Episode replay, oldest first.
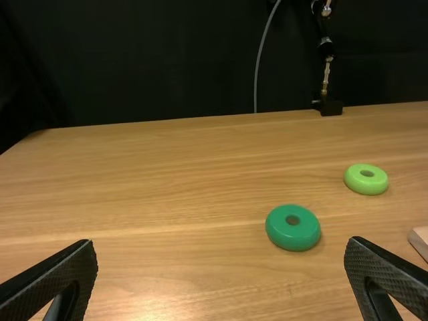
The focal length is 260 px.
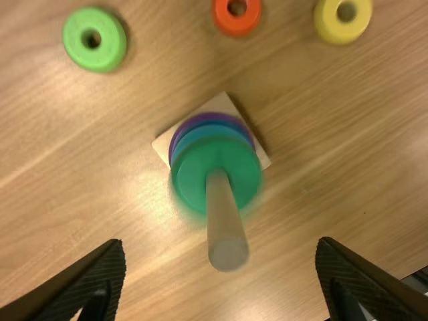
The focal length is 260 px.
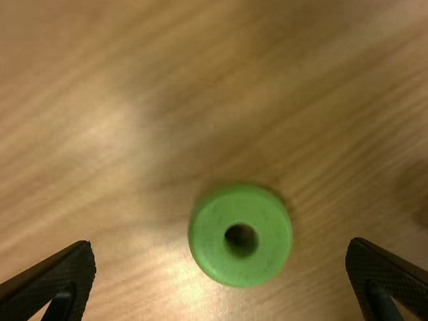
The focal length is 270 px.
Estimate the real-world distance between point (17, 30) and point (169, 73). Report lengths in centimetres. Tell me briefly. My estimate is 8.8 centimeters.
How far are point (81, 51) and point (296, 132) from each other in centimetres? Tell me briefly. About 12.5 centimeters, straight-line.
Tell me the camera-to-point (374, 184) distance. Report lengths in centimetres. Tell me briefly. Roughly 13.9 centimeters from the viewpoint.
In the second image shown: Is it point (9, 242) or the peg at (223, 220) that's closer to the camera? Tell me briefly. That's the peg at (223, 220).
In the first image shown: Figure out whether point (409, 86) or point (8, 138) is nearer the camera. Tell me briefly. Point (8, 138) sits closer.
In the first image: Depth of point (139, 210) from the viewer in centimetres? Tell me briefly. Point (139, 210) sits about 34.2 centimeters away.
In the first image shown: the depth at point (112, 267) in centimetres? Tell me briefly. About 26.6 centimeters from the camera.
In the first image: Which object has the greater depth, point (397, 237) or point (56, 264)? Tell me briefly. Point (397, 237) lies farther out.
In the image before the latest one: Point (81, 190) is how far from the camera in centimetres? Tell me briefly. 27.1 centimeters from the camera.
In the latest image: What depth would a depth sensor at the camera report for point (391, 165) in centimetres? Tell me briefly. Approximately 13.8 centimeters.
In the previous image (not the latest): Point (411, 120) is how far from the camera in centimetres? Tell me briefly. About 26.9 centimeters from the camera.
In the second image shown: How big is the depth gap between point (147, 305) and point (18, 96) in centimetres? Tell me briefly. Point (147, 305) sits 5.9 centimeters further back.
